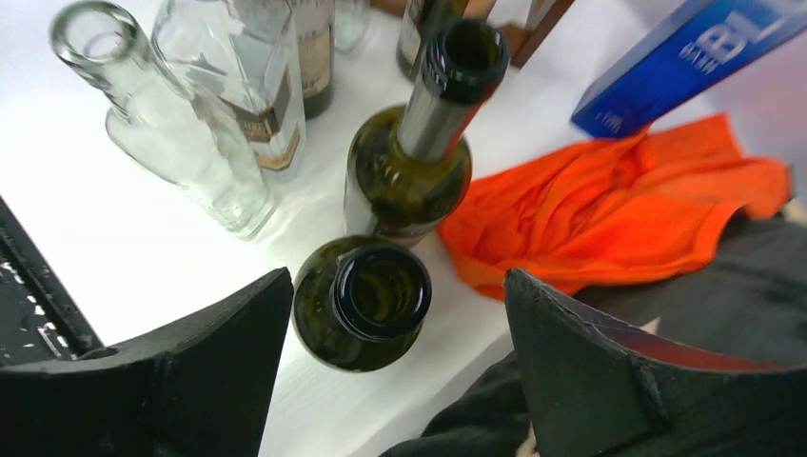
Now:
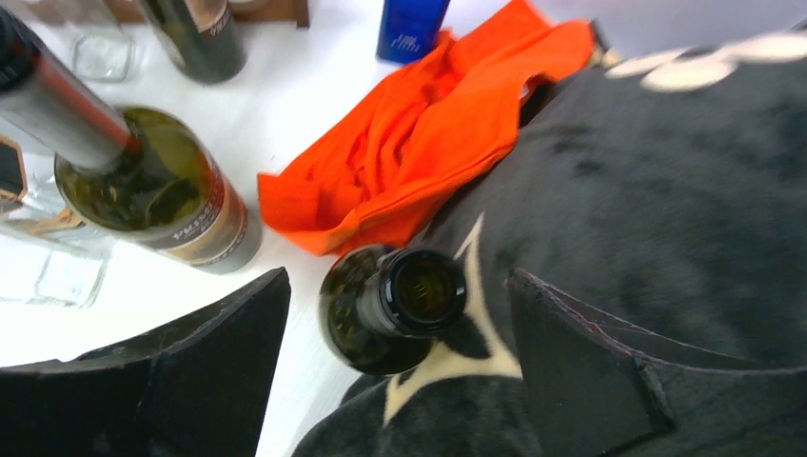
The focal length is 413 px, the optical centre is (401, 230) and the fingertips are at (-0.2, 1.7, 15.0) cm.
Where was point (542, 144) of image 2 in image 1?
[748, 282]
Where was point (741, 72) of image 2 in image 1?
out of view
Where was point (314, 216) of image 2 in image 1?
[474, 245]
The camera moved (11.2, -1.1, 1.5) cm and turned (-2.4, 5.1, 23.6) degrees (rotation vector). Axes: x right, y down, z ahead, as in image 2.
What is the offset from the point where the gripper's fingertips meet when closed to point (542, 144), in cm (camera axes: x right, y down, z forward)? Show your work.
In image 1: (748, 282)
Lens distortion: small
Without the rotation = (748, 282) rotated by (2.4, -5.1, -23.6) degrees = (680, 135)
Parallax in x = 680 − 542 = 138 px
Pixels from centre = 680 − 401 = 279 px
Depth = (focal length × move right − pixels from centre × move ahead) / parallax = (413 × 11.2 − 279 × 1.5) / 138 = (4625.6 − 418.5) / 138 = 4207.1 / 138 = 30.5 cm
Right of the camera = (x − centre x) × depth / focal length = (542 − 401) × 30.5 / 413 = 10.4 cm
Down from the camera = (y − centre y) × depth / focal length = (144 − 230) × 30.5 / 413 = -6.4 cm
From the fingertips = (right, down, depth) − fingertips = (10.4, -6.4, 30.5) − (-0.2, 1.7, 15.0) = (10.6, -8.1, 15.5) cm
Between the fingers? no
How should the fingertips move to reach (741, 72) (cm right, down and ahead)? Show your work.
In image 1: out of view, so can't triangulate
Estimated depth ≈ 23.7 cm
Right of the camera ≈ 19.8 cm
Down from the camera ≈ -9.1 cm
From the fingertips = (right, down, depth) − fingertips = (19.8, -9.1, 23.7) − (-0.2, 1.7, 15.0) = (20.0, -10.8, 8.7) cm
Between the fingers? no
